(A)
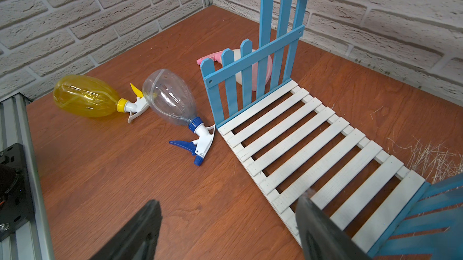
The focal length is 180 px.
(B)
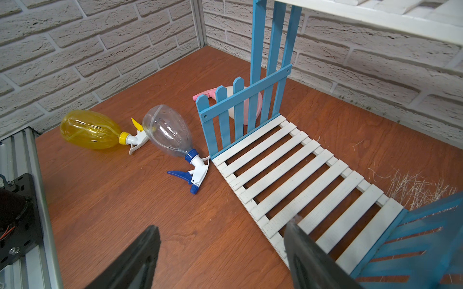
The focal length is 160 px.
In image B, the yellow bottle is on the left.
